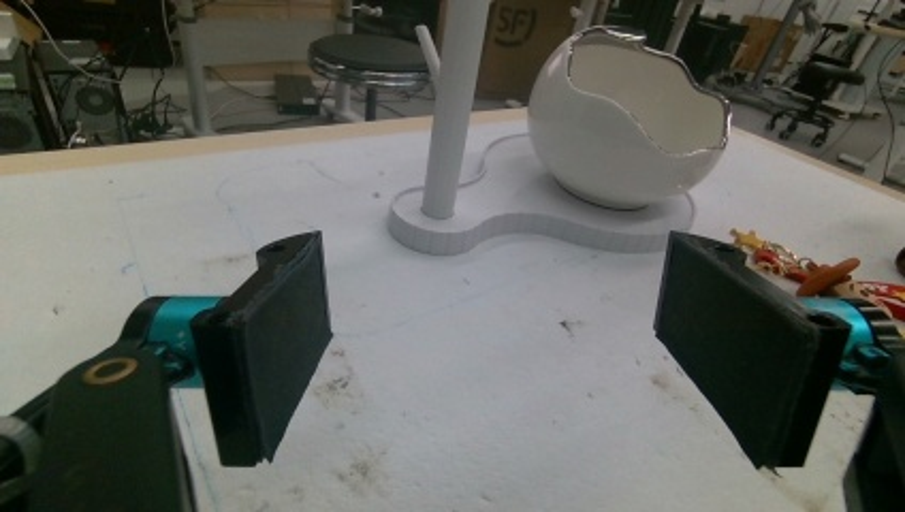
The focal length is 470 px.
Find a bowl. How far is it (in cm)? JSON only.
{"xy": [628, 118], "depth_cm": 26.6}
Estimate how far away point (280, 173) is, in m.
0.322
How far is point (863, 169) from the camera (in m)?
2.615
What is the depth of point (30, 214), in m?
0.246
